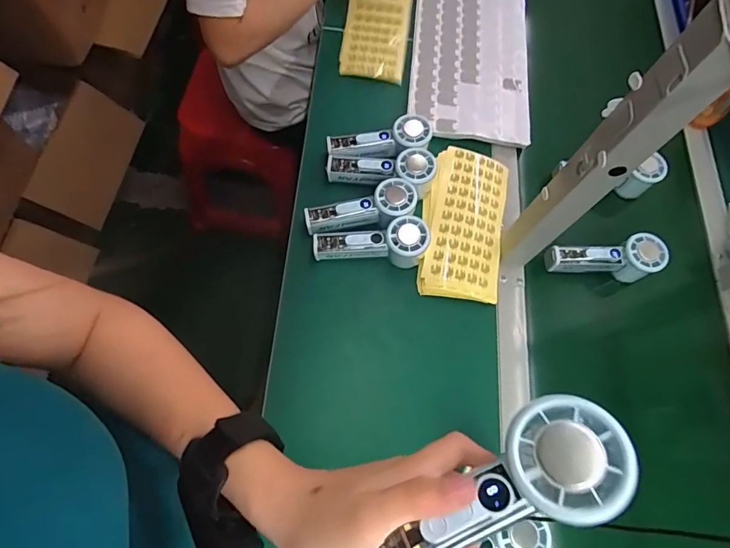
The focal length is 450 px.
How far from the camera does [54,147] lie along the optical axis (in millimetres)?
1080

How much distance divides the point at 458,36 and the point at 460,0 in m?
0.092

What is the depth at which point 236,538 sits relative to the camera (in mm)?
268

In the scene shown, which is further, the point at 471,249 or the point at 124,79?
the point at 124,79

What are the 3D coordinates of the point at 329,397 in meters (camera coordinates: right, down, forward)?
(-0.046, 0.162, 0.582)

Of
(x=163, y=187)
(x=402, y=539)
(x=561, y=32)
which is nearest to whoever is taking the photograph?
(x=402, y=539)

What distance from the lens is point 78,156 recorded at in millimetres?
1108

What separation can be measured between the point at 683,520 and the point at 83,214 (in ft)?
4.597

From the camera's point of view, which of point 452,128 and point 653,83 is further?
point 452,128

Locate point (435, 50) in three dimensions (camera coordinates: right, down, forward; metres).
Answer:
(0.120, -0.383, 0.764)

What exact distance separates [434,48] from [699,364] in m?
0.694

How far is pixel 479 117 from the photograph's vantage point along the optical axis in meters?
0.714

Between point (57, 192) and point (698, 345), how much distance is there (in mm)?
1405

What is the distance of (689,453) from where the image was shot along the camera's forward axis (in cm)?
72.4

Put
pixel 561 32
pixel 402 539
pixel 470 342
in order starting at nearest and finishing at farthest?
pixel 402 539, pixel 470 342, pixel 561 32

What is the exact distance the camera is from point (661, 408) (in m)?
0.790

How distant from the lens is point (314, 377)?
23.17 inches

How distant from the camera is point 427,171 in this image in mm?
627

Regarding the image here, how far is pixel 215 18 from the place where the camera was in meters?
0.633

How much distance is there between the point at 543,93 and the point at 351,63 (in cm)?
85.3

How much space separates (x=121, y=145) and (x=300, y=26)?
639mm

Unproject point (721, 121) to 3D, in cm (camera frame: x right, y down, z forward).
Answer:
(61.3, -26.2, 76.6)

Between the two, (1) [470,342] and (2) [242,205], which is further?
(2) [242,205]
